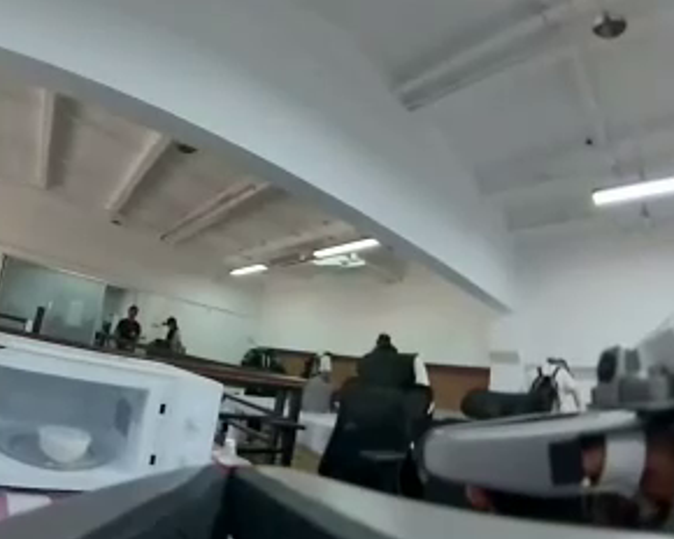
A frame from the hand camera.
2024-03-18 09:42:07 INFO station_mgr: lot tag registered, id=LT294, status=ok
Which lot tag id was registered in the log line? The registered lot tag id was LT294.
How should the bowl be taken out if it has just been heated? Grip it gently by the rim with something heat-resistant and keep it level so nothing spills.
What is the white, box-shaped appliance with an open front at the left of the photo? Microwave
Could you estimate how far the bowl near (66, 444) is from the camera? Somewhere near 1.4 feet.
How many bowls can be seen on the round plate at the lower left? Just one
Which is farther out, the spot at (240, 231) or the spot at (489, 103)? The farther one is the spot at (240, 231).
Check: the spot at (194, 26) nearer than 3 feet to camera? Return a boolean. False
